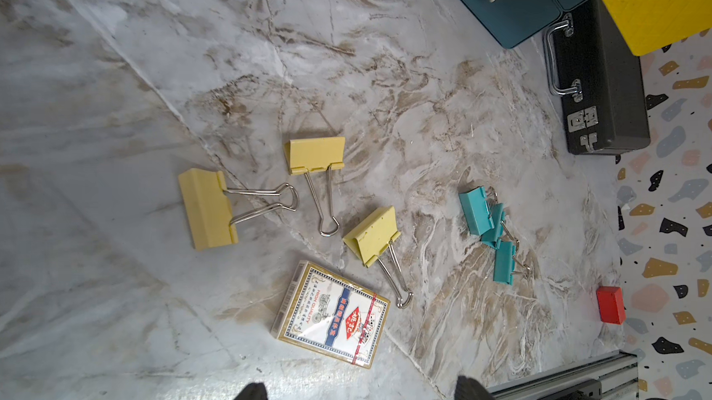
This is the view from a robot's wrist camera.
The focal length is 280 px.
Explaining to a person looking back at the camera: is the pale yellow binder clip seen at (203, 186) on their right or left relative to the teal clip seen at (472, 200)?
right
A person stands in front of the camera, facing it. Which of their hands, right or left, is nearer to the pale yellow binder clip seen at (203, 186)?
right
